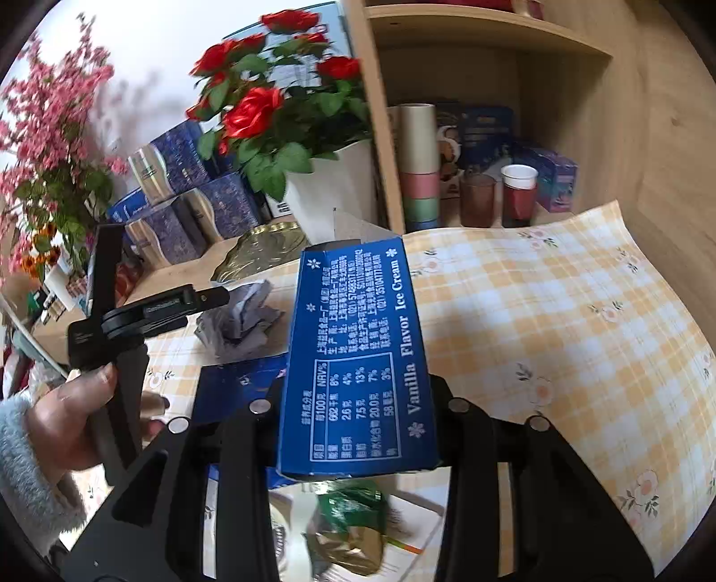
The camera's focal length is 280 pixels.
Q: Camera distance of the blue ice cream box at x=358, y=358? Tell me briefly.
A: Somewhere near 0.086 m.
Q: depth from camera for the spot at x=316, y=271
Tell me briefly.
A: About 0.117 m from the camera.
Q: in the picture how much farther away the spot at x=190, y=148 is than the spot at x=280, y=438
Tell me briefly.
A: 0.401 m behind.
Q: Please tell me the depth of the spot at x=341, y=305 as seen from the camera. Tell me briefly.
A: Close to 0.102 m.
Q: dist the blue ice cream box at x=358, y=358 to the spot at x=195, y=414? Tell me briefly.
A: About 0.228 m, straight-line.
